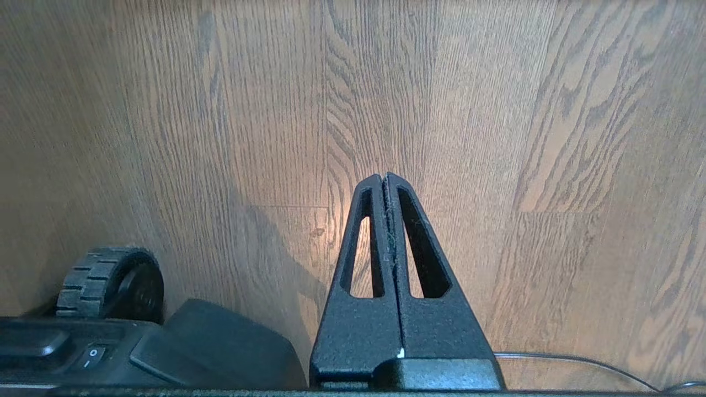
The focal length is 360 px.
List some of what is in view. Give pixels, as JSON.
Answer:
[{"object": "thin cable", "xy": [578, 359]}, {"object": "black base housing", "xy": [220, 352]}]

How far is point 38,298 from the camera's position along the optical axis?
22.52 inches

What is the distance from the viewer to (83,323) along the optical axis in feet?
1.186

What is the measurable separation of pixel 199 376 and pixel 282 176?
24.7cm

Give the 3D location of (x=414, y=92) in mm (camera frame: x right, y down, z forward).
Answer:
(72, -129, 422)

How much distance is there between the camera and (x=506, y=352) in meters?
0.579

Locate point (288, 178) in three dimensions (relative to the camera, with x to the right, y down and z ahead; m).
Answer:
(-0.087, -0.030, 0.473)

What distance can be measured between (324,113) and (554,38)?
27.3 cm

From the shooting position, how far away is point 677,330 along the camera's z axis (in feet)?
1.855

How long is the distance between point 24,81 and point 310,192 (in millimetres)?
369

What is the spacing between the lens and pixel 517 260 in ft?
1.672

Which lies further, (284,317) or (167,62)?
(284,317)

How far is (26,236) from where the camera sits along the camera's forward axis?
0.523m

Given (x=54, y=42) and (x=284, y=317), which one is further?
(x=284, y=317)

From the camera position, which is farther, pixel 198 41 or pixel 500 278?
pixel 500 278

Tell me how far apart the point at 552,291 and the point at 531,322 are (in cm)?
6.4

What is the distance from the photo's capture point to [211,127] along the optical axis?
0.448 meters

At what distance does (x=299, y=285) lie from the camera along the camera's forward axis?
54.3cm
